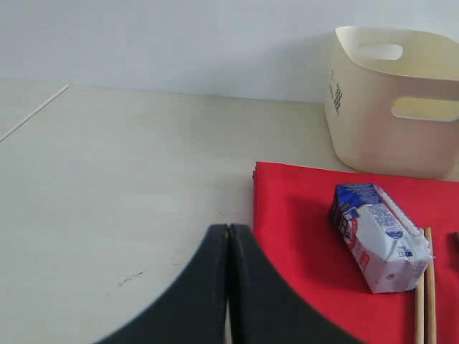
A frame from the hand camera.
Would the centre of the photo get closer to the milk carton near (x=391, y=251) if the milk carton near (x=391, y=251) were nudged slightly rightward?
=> No
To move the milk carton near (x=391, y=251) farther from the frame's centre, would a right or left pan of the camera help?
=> Left
